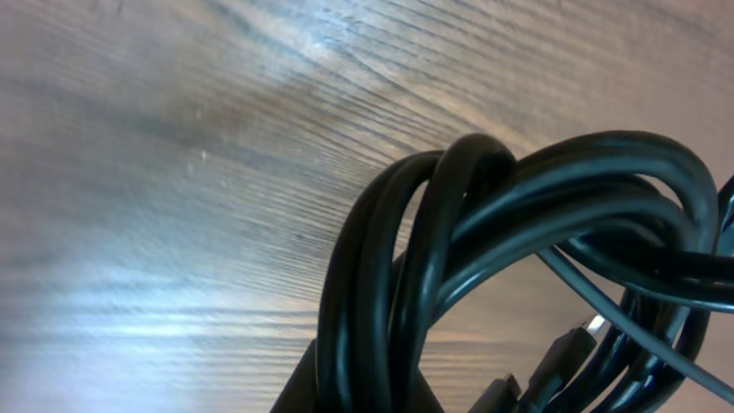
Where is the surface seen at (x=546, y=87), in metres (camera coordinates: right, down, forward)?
(0.121, -0.081, 0.285)

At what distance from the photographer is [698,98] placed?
1.076 feet

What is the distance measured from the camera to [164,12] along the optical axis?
0.682ft

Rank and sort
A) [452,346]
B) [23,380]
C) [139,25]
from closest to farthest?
[139,25] < [23,380] < [452,346]

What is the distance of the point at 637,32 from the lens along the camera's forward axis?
291 mm

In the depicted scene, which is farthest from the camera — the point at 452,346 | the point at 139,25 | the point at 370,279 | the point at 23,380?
the point at 452,346

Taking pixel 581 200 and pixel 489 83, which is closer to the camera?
pixel 581 200

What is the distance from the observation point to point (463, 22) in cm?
25.3

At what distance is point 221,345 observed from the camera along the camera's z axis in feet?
0.919

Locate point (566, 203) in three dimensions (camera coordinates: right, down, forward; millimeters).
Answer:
(36, -1, 75)

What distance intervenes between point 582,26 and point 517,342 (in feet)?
0.824

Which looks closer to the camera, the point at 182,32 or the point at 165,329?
the point at 182,32

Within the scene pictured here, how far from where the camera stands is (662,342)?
10.5 cm

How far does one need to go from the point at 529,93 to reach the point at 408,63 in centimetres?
9.0

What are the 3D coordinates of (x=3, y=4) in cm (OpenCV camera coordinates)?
(-16.6, -9.2, 18.9)

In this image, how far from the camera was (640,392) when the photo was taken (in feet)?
0.391

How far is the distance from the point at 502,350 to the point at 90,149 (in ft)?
1.099

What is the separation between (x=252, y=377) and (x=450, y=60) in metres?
0.253

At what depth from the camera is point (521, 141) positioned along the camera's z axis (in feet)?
0.964

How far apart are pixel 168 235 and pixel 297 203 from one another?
0.256ft

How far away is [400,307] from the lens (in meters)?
0.070

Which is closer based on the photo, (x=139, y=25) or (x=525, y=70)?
(x=139, y=25)

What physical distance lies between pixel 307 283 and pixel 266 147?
9.6cm
